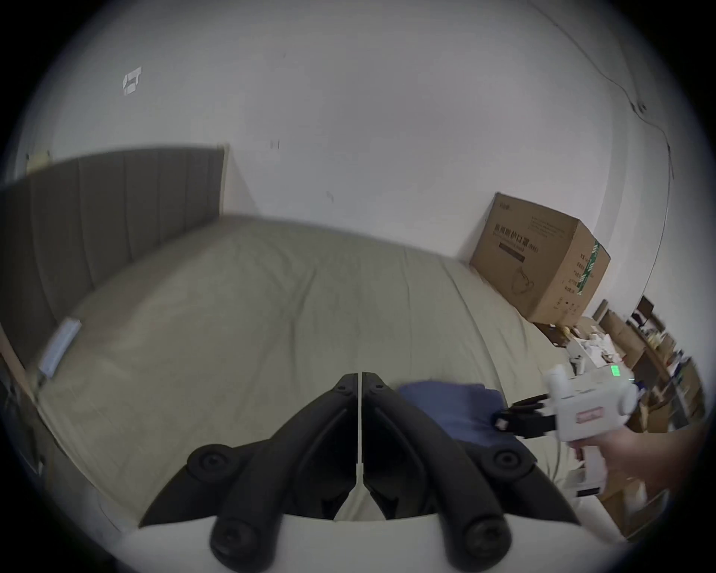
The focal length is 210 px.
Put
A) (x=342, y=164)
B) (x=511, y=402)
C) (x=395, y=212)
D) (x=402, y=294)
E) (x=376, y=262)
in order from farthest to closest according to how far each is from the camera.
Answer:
1. (x=395, y=212)
2. (x=342, y=164)
3. (x=376, y=262)
4. (x=402, y=294)
5. (x=511, y=402)

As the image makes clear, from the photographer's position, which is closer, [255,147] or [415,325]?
[415,325]

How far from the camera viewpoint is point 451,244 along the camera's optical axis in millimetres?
1170

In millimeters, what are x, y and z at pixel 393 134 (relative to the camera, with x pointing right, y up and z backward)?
(171, 747, -854)

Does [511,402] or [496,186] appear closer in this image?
[511,402]

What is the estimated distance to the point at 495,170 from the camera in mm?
937

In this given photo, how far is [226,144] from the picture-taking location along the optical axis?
0.79 metres

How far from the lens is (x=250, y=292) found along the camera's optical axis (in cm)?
43.9

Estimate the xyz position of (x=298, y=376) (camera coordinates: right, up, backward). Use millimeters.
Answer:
(-91, -137, -297)

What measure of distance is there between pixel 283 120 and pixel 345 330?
1024 millimetres

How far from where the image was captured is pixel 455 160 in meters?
0.92

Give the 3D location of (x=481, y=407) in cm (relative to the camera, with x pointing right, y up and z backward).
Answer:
(21.5, -20.8, -28.9)

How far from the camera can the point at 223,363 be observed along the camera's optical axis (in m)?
0.27

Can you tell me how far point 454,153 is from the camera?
901 millimetres

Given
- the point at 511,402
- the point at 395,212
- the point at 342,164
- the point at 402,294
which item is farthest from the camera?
the point at 395,212

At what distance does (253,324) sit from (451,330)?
466 mm

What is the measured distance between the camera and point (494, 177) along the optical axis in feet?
3.15

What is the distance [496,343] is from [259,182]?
121.3 centimetres

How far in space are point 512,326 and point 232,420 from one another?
2.743ft

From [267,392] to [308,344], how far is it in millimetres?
119

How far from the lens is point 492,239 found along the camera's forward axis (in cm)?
104.2

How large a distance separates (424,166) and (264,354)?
1079 mm

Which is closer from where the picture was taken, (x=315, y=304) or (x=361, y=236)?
(x=315, y=304)
